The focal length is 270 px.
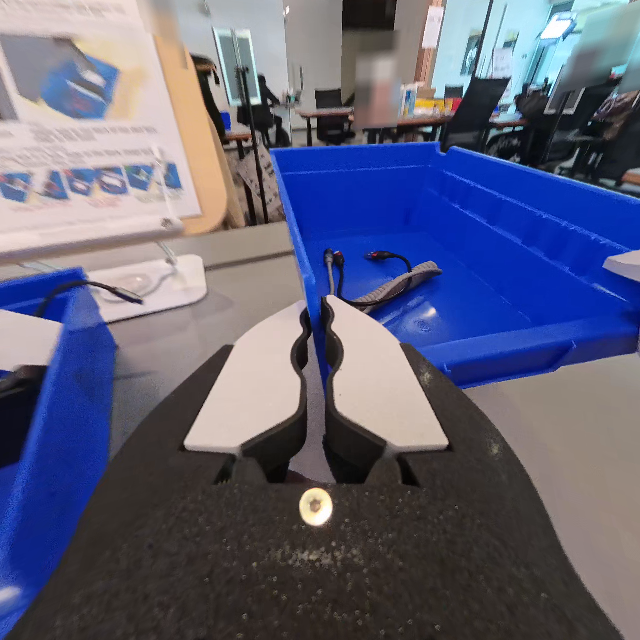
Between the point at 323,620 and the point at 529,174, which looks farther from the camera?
the point at 529,174

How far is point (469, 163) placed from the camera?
11.12 inches

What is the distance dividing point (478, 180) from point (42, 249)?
459mm

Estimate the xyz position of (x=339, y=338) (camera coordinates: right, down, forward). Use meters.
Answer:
(0.007, 0.007, 0.097)

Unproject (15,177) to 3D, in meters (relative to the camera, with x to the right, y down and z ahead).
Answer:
(-0.313, -0.146, 0.276)

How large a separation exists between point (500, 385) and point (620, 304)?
0.470ft

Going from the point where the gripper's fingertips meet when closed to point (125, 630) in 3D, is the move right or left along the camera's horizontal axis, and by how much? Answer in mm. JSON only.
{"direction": "left", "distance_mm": 25}

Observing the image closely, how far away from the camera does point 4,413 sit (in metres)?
0.204

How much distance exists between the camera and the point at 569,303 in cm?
19.7

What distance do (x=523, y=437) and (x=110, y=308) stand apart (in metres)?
0.536

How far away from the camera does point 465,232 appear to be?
0.947 feet

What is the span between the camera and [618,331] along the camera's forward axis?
0.476ft

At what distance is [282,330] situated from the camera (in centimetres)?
10.1

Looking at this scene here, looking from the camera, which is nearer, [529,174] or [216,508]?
[216,508]

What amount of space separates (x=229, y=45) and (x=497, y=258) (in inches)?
74.86

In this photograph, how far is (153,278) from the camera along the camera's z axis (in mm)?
455

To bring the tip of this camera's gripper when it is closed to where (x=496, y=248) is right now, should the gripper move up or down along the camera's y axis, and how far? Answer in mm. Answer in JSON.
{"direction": "up", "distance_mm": 57}

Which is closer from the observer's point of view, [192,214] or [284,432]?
[284,432]

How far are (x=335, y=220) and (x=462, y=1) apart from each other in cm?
770.4

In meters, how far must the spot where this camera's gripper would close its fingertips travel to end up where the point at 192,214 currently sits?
0.277

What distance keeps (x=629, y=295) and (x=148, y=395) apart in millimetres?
405

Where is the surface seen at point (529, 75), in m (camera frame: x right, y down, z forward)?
(3.314, -3.867, 4.247)

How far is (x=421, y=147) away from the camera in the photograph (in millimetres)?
330

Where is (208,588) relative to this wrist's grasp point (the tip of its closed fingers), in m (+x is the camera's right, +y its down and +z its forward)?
(-0.015, 0.050, -0.103)

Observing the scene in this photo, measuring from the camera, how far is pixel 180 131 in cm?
32.1

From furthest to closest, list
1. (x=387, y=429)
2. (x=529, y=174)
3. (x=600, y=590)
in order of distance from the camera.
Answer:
(x=529, y=174) → (x=600, y=590) → (x=387, y=429)

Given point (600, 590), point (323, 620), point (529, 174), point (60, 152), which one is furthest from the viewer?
point (60, 152)
